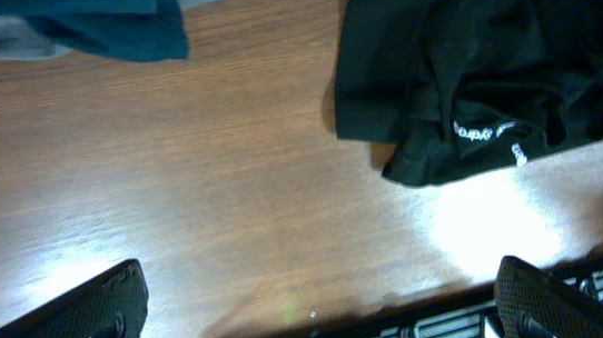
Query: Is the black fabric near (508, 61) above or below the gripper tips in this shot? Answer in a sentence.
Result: In the shot, the black fabric near (508, 61) is above the gripper tips.
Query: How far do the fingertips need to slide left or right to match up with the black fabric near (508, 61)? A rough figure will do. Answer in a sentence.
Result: The lateral move that lines the hand up with the black fabric near (508, 61) is 16cm right.
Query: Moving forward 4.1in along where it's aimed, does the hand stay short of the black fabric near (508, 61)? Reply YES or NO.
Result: YES
